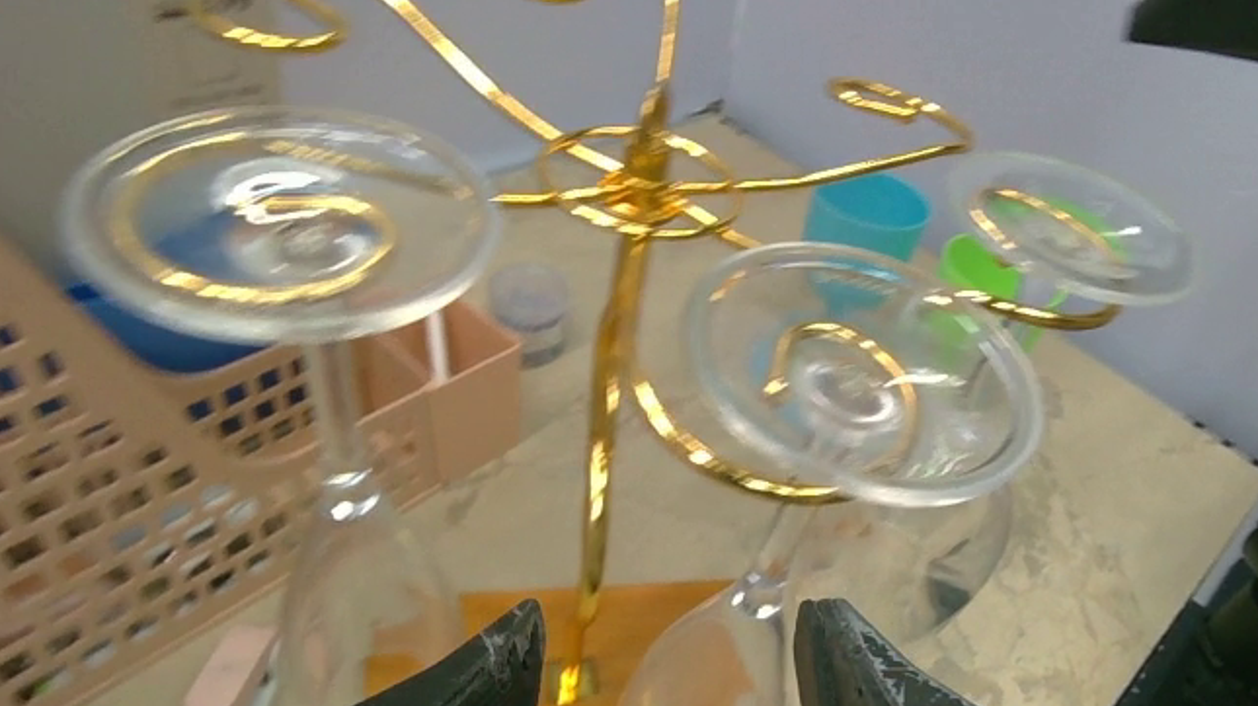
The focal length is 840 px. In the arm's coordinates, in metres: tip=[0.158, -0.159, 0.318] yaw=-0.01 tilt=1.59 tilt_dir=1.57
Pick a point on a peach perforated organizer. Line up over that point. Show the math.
Peach perforated organizer: pixel (104, 480)
Going straight down, the gripper lands: below the image
Offset right in the image ~ -0.235 m
Offset up in the image ~ 0.161 m
Image right, in the arm's axes = (cos(yaw), sin(yaw)) = (cos(-0.01), sin(-0.01)) = (1.000, -0.010)
Image up, in the arm's axes = (-sin(yaw), cos(yaw)) = (0.010, 1.000)
Move = offset right * image right + offset up * image up = -0.235 * (1.000, -0.010) + 0.161 * (0.010, 1.000) = (-0.233, 0.163) m
Goal = tip + move = (0.158, -0.159) + (-0.233, 0.163) = (-0.075, 0.004) m
Length of the move = sqrt((-0.233)**2 + 0.163**2) = 0.284 m
Lined up to begin with (within 0.02 m)? 0.284 >= 0.02, so no
